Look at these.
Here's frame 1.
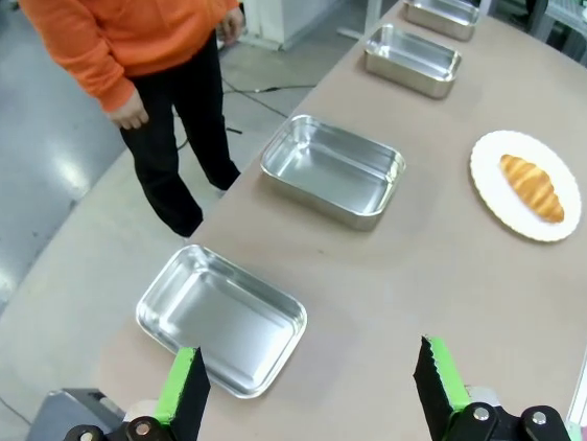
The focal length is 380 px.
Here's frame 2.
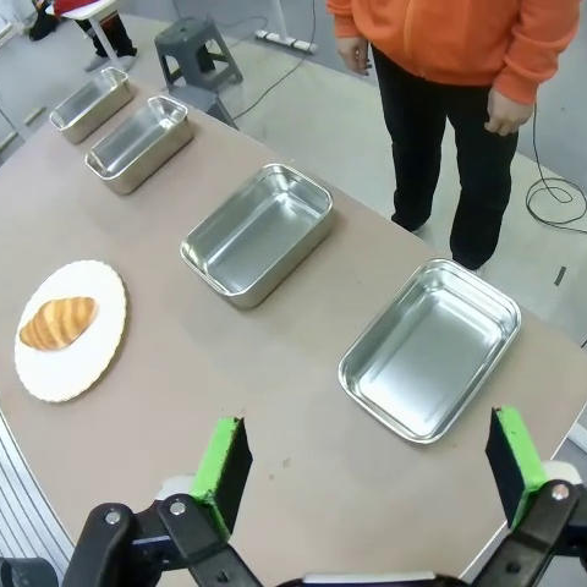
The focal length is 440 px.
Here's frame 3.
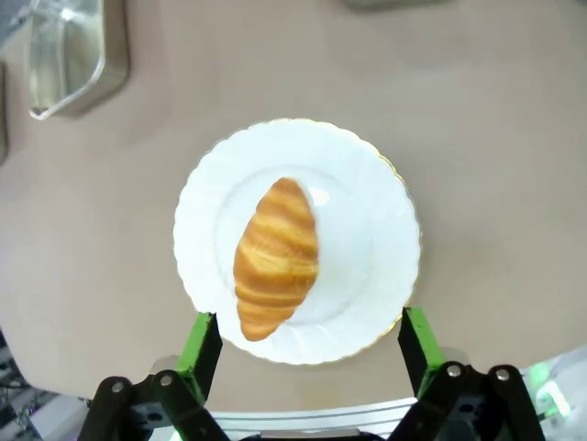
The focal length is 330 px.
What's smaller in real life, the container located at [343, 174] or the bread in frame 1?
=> the bread
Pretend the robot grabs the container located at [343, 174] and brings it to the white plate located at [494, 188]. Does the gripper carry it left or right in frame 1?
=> right
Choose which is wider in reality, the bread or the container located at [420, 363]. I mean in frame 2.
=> the container
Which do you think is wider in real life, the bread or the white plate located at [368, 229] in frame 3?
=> the white plate
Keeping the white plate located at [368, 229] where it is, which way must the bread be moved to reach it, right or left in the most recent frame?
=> right
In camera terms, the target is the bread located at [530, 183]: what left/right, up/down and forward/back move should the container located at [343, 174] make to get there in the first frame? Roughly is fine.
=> 305 mm right, 8 mm down, 51 mm back
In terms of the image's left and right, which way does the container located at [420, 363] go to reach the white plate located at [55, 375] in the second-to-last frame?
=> left
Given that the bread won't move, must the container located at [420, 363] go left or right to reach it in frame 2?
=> left
